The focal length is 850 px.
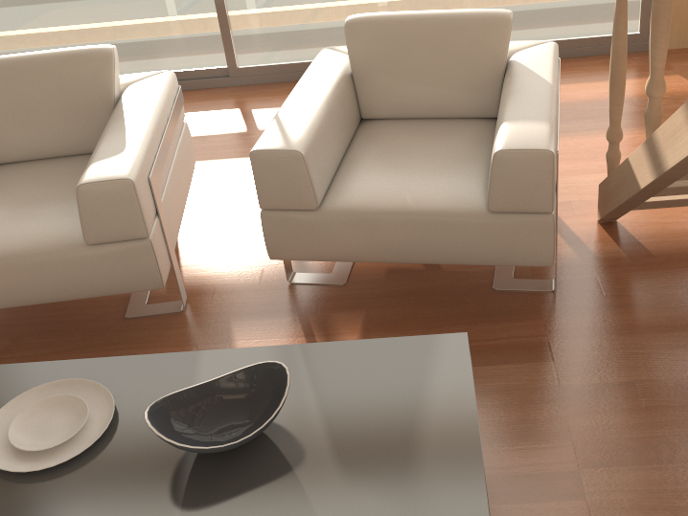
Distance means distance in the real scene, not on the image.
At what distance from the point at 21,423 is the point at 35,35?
3019mm

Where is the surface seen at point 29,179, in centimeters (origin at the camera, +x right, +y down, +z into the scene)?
(-106, -27, 290)

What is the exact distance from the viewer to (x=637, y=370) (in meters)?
2.35

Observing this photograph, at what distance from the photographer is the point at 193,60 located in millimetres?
4497

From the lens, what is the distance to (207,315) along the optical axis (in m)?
2.82

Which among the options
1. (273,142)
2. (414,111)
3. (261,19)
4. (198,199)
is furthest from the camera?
(261,19)

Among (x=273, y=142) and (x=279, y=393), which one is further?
(x=273, y=142)

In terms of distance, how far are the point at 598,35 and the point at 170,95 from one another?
2364 mm

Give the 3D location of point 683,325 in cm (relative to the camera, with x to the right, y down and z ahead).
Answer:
(101, 20, 248)

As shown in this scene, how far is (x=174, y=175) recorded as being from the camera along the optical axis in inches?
116

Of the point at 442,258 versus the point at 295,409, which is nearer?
the point at 295,409

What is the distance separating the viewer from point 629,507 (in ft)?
6.47

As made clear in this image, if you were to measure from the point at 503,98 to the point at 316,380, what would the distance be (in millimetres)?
1137

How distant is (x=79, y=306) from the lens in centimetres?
295

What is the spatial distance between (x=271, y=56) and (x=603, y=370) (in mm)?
2714

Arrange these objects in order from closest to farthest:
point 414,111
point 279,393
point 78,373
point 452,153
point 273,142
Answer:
point 279,393 < point 78,373 < point 273,142 < point 452,153 < point 414,111

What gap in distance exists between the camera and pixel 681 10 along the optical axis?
4.18 meters

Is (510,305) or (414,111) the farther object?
(414,111)

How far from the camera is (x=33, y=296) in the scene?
2.62 metres

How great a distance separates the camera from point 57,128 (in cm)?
299

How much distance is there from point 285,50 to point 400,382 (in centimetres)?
282

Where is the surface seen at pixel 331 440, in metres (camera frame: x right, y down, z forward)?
(-0.03, 0.40, 1.86)

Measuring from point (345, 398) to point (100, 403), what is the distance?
1.91 feet
